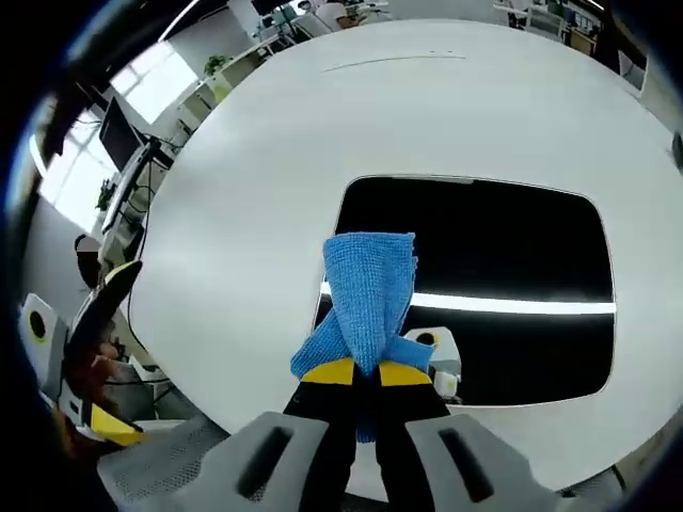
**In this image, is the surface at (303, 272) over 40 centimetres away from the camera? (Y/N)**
N

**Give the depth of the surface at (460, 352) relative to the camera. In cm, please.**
11.3 centimetres

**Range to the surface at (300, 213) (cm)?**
18.7 centimetres

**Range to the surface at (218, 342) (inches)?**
6.7 inches

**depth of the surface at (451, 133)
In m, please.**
0.173 metres

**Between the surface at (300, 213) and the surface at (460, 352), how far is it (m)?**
0.162 metres

